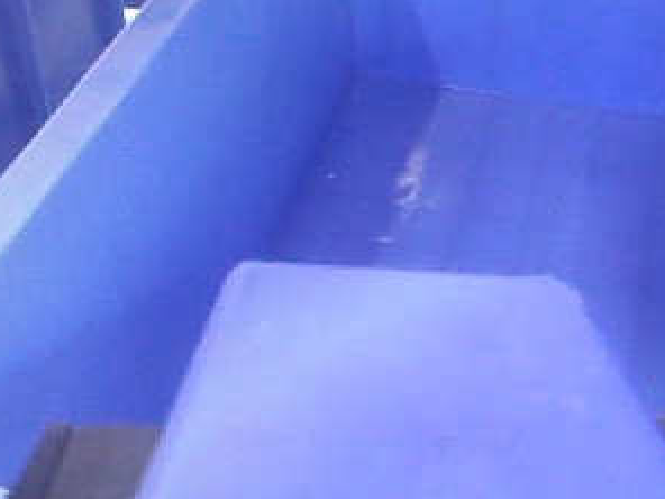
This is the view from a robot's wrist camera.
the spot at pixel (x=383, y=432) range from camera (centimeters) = 8.1
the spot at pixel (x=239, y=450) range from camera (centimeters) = 7.9
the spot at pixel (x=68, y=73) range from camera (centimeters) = 62.1
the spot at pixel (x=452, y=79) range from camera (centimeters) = 67.2
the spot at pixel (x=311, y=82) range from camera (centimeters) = 59.6
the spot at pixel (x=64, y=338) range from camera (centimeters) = 36.9
